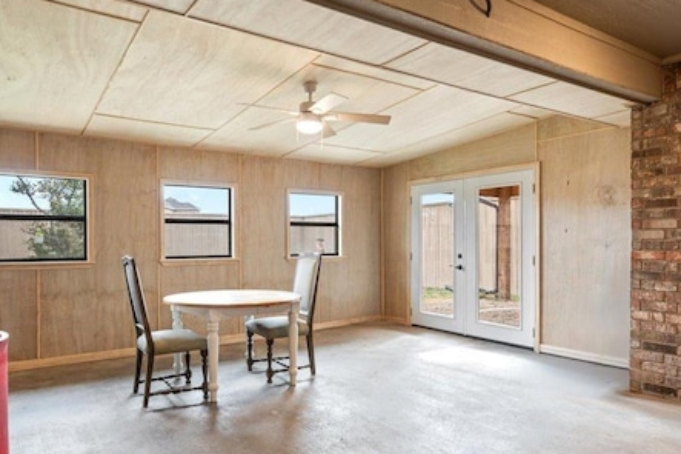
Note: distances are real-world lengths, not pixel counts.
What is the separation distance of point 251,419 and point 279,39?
240cm

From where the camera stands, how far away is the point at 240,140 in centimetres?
522

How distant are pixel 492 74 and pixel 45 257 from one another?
429 cm

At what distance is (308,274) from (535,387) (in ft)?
7.13

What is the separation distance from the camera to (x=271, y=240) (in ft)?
19.8

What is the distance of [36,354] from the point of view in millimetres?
4240

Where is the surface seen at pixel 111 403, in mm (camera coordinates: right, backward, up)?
(-1730, -3298, -1334)

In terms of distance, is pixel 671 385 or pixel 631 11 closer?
pixel 631 11

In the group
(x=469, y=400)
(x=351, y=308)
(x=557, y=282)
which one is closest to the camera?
(x=469, y=400)

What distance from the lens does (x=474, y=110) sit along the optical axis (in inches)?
192

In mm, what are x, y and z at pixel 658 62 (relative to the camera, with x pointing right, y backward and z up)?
(2329, -3923, 1208)

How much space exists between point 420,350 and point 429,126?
244 centimetres

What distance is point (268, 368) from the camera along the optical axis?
159 inches

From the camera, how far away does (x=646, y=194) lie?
4019 millimetres

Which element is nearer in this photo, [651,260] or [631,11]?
[631,11]

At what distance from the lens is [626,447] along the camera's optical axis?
2.93 metres

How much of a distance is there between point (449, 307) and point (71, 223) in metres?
4.68

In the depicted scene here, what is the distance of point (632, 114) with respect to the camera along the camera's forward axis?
4.12m

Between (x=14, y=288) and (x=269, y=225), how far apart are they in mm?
2963

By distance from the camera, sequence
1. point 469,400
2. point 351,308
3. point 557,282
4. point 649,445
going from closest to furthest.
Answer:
point 649,445 → point 469,400 → point 557,282 → point 351,308

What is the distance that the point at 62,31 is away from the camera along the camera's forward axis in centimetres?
262

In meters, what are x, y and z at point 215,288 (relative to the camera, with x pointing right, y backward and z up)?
(-1.52, -5.52, -0.74)
